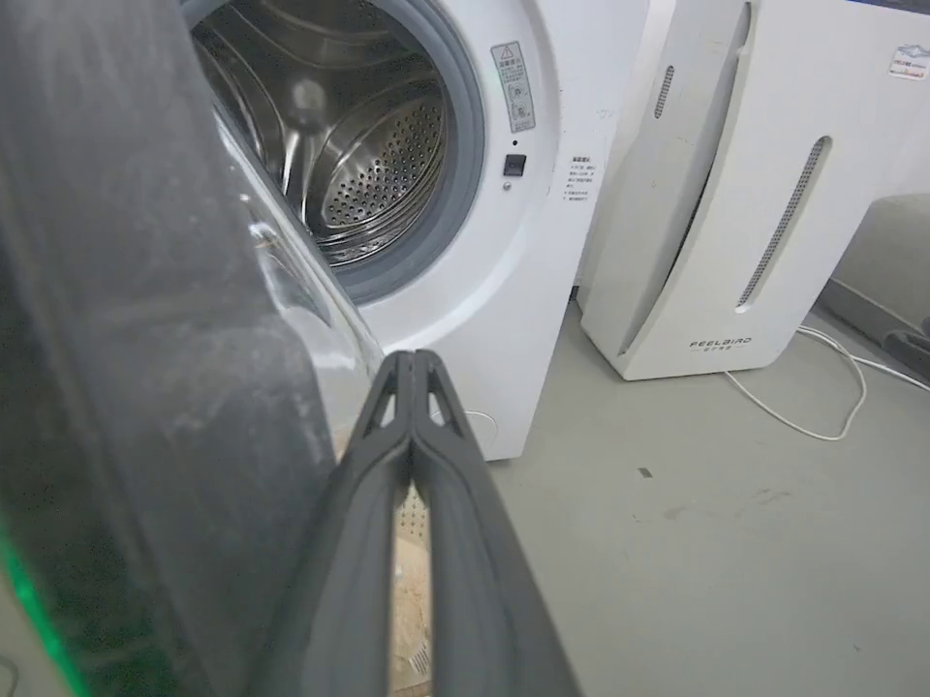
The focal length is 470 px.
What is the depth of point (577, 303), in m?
1.221
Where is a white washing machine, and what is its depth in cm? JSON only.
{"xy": [471, 95], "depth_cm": 44.1}
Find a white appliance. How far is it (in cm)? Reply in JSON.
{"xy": [781, 114], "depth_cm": 65.2}
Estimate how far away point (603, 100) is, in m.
0.450
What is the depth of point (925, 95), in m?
0.661
